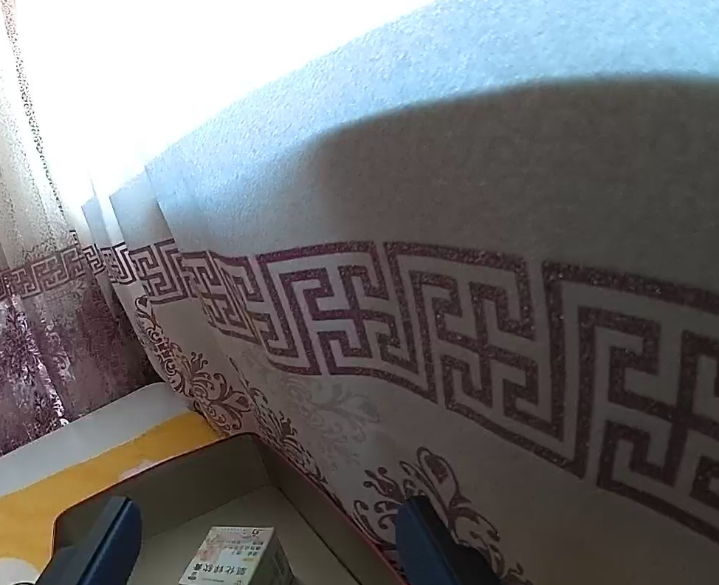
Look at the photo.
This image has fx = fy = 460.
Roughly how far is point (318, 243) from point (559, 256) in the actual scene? Just about 8.3 cm.
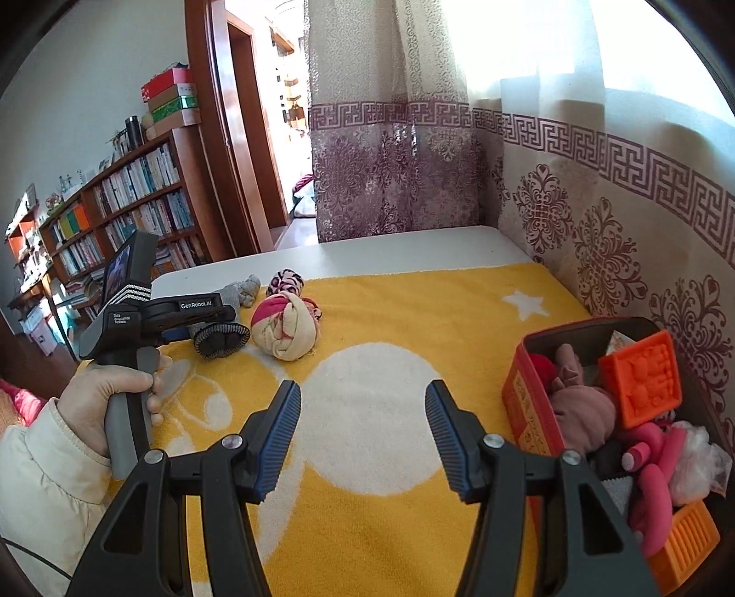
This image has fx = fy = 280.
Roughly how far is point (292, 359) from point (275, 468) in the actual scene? Just about 20.0 cm.
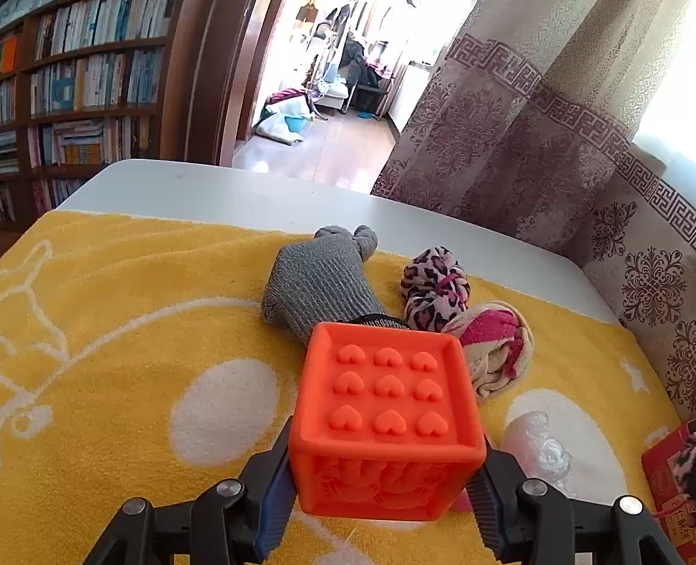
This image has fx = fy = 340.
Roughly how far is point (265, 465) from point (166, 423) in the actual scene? Just about 10.1 cm.
